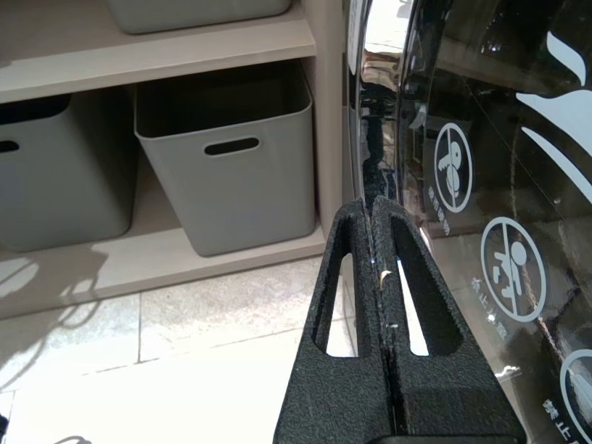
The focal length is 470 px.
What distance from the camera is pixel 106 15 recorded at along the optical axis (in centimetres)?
68.2

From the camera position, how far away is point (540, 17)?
0.180m

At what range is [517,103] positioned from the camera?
0.666 ft

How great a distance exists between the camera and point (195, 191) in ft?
2.475

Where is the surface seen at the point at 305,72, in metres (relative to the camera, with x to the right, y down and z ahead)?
(0.015, -0.225, 0.714)

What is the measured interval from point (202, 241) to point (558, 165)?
72.7 centimetres

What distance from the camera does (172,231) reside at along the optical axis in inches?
37.07

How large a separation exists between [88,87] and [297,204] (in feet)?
1.211

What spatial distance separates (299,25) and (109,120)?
448mm

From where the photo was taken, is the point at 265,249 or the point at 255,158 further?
the point at 265,249

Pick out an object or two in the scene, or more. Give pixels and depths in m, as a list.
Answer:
- pale floor tiles [192, 358]: 0.813 m
- washer door [590, 183]: 0.167 m

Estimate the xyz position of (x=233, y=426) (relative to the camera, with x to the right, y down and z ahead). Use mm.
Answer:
(-95, 314, 732)

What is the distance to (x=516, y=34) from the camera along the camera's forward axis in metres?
0.194

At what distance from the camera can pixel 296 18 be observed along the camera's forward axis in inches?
24.87

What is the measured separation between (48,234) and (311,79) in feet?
1.885

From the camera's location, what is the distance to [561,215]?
0.189 m

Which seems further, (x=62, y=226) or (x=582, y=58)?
(x=62, y=226)

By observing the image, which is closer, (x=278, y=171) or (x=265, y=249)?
(x=278, y=171)
